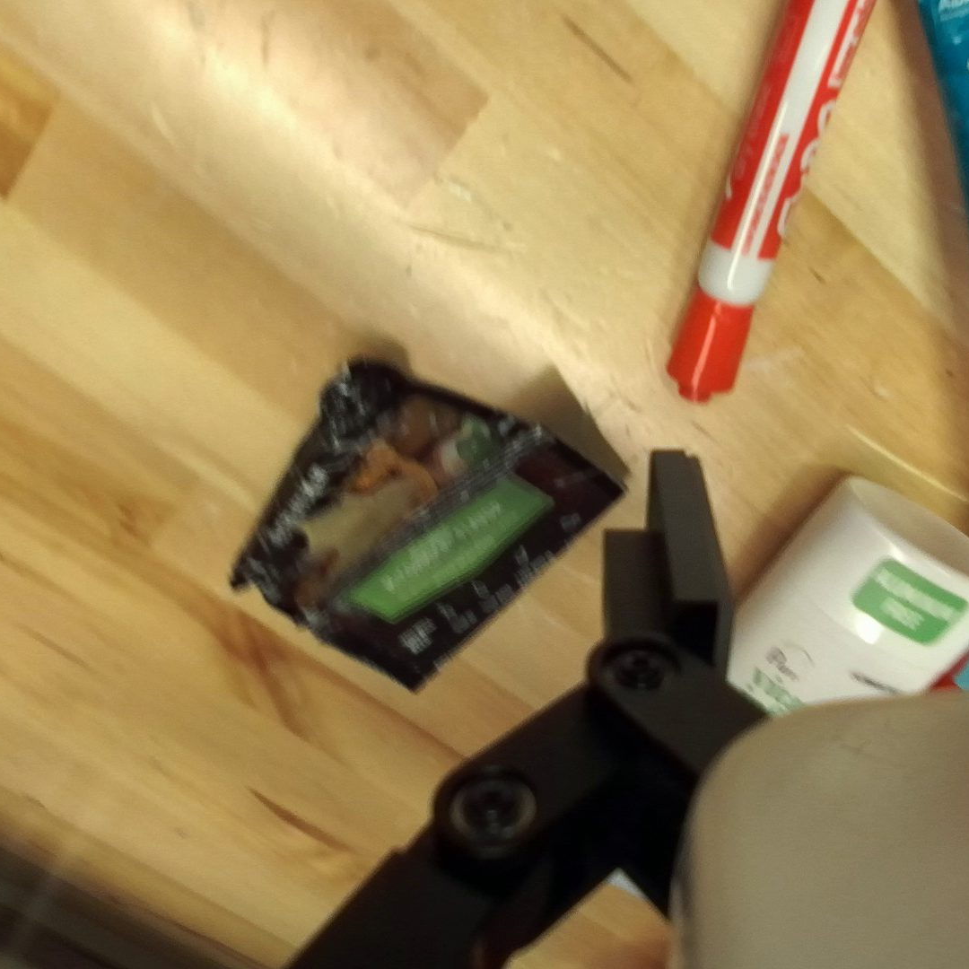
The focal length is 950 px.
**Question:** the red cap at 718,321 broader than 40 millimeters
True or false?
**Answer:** false

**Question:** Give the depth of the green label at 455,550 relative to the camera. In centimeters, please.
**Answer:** The green label at 455,550 sits about 27.6 centimeters away.

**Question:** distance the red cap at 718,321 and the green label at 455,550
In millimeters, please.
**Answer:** Straight line: 101 millimeters.

